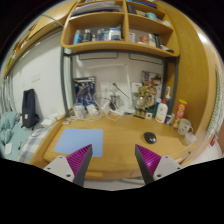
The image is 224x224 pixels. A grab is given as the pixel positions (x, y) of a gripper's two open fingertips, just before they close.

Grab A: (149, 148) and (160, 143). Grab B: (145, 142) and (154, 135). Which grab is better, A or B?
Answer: B

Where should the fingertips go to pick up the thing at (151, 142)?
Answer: [[145, 143], [157, 139]]

